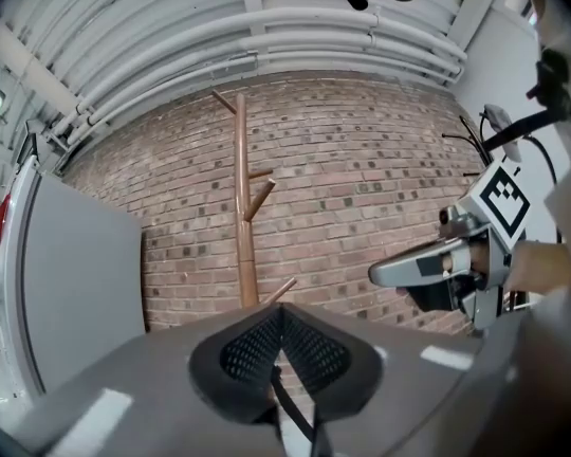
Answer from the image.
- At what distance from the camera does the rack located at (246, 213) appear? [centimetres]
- 29.2 centimetres
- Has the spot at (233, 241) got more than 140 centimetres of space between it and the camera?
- No
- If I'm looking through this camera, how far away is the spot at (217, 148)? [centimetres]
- 74.1 centimetres
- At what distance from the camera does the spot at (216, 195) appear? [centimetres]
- 68.2 centimetres
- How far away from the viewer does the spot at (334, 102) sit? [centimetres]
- 79.0 centimetres
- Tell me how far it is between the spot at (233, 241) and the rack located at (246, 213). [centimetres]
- 38.1 centimetres
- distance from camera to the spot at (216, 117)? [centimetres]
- 80.0 centimetres
